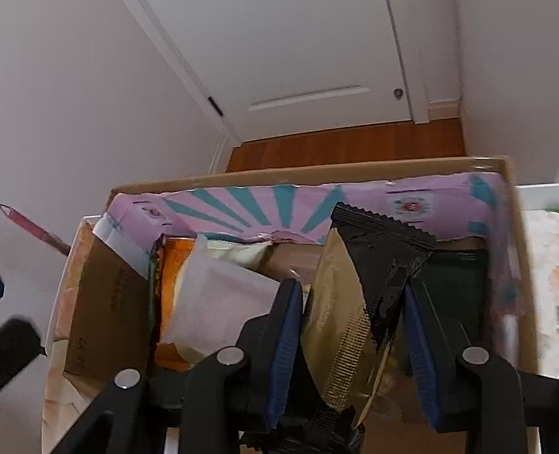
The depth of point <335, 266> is 11.4 centimetres.
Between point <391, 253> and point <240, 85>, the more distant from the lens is point <240, 85>.
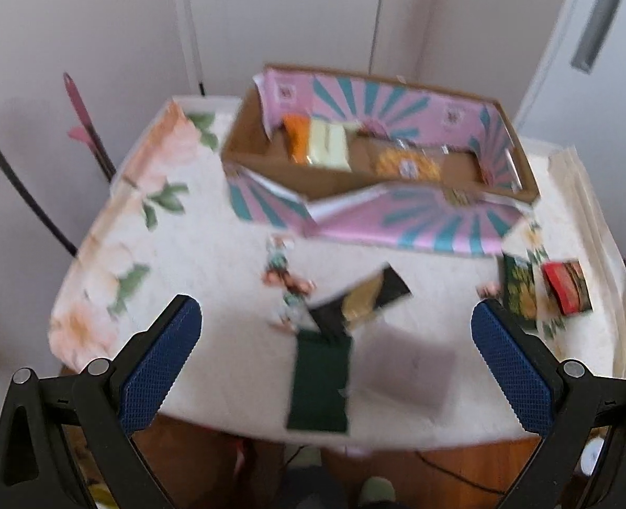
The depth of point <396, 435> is 24.9 centimetres.
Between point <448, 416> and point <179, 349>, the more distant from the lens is point <448, 416>.
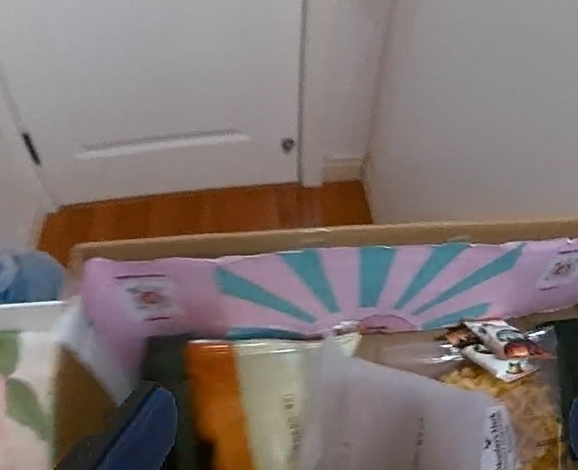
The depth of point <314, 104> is 115.4 centimetres.
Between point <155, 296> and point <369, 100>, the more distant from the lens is point <369, 100>.
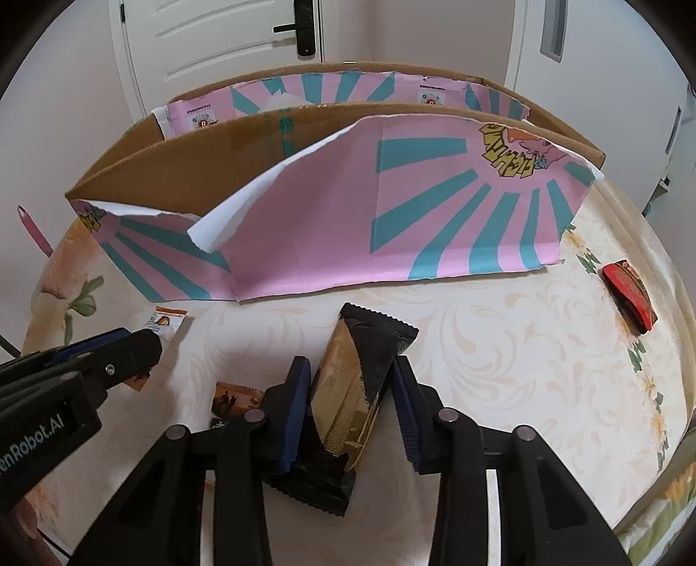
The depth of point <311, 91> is 18.7 centimetres.
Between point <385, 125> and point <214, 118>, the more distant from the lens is point <214, 118>.
